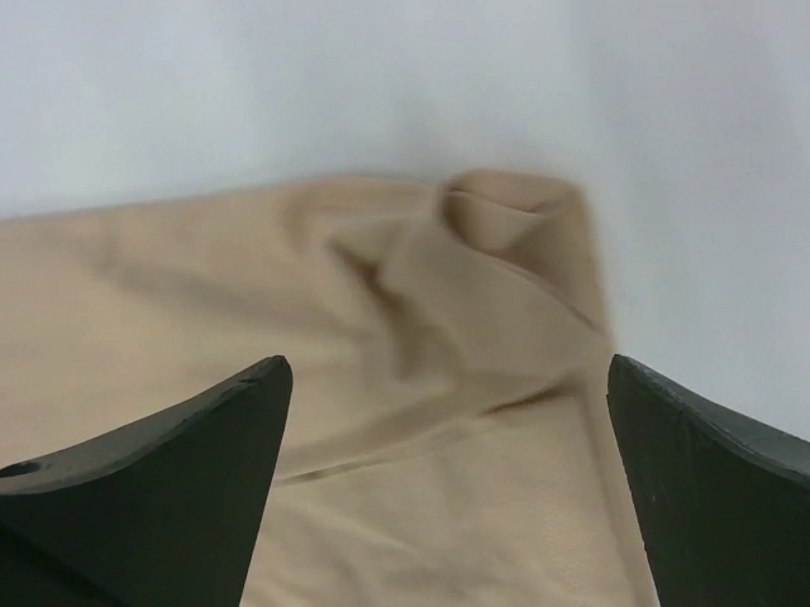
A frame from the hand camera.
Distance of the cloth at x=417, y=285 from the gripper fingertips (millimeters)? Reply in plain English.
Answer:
The straight-line distance between the gripper tips and the cloth at x=417, y=285 is 69 millimeters.
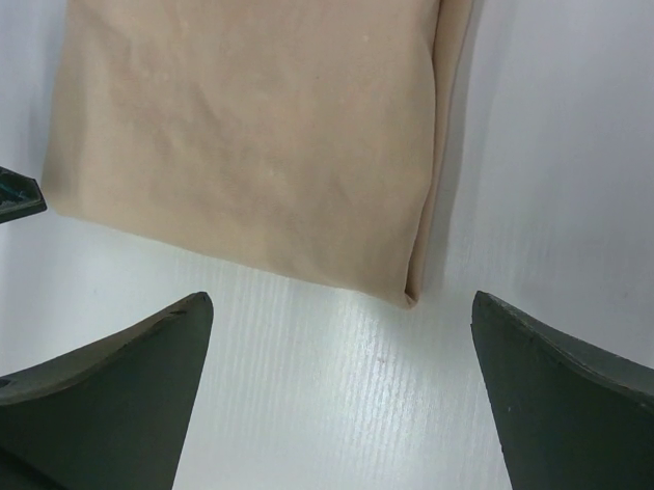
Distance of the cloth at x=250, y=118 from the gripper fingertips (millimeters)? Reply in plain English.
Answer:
The straight-line distance between the gripper tips and the cloth at x=250, y=118 is 122 millimeters.
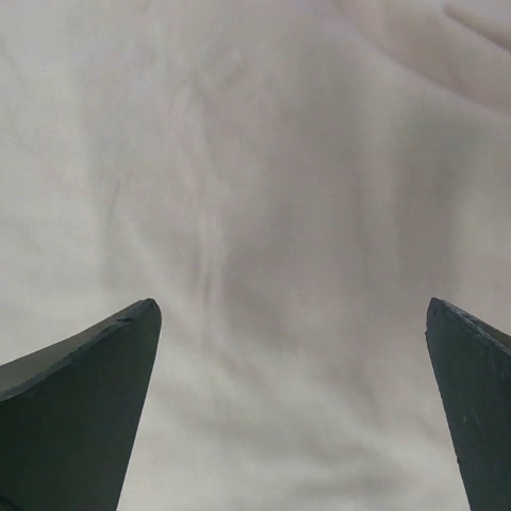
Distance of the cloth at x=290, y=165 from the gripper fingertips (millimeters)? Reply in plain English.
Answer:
The straight-line distance between the gripper tips and the cloth at x=290, y=165 is 69 millimeters.
